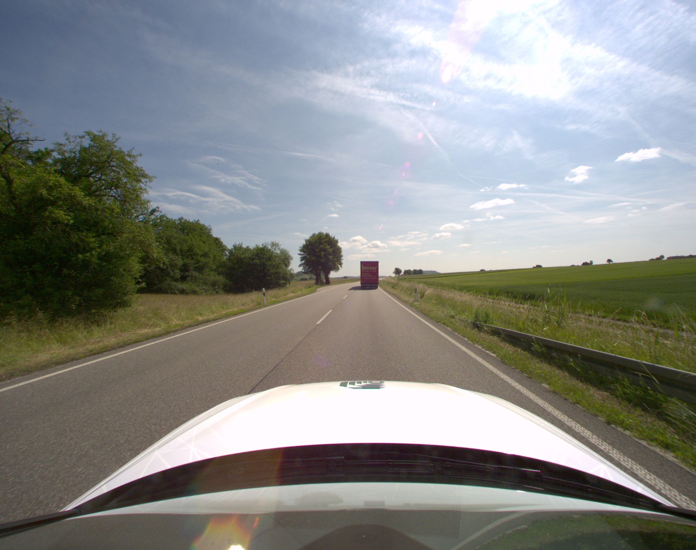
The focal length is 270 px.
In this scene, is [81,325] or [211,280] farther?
[211,280]

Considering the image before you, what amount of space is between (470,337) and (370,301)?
1205 cm

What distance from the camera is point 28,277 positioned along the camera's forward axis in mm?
10398

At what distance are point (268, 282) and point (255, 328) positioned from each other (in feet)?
174

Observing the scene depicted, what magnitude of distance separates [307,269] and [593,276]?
53386 millimetres

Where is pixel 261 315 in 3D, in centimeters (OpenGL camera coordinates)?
(-380, -177, -1220)

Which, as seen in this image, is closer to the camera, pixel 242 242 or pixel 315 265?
pixel 315 265

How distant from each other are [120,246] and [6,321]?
4198mm

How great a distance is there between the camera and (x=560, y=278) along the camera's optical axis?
4001cm

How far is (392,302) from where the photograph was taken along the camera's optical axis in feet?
57.9

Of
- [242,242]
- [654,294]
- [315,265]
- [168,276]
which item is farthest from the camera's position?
[242,242]

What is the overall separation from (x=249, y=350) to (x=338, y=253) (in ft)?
208

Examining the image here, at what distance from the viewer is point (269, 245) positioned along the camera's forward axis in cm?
7148

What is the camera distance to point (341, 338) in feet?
22.8

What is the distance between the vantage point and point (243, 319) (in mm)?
11225

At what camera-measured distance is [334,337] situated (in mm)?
7190

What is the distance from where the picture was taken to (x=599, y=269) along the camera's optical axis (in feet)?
166

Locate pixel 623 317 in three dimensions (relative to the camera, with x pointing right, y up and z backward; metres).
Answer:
(14.22, -2.18, -13.52)

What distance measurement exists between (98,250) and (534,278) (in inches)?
2086

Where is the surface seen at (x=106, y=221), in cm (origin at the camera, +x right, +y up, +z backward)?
(-1084, 237, -1280)

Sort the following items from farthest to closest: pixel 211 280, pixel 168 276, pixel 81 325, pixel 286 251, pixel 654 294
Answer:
pixel 286 251 > pixel 211 280 > pixel 168 276 > pixel 654 294 > pixel 81 325

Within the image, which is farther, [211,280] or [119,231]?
[211,280]

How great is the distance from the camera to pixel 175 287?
51.2m
